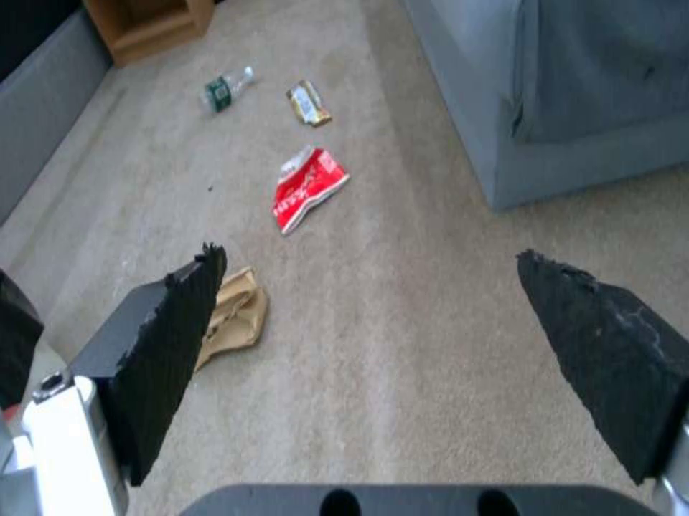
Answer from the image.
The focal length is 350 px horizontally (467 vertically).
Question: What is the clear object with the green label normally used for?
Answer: It is normally used for holding a drink.

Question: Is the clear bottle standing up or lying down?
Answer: The bottle is lying on its side on the carpet.

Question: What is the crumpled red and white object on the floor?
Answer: A crumpled snack wrapper

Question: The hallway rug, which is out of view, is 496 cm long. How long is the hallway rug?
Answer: The hallway rug is 496 cm long.

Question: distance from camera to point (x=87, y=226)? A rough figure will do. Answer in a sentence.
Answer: Along the camera's viewing axis, point (x=87, y=226) is 88 cm out.

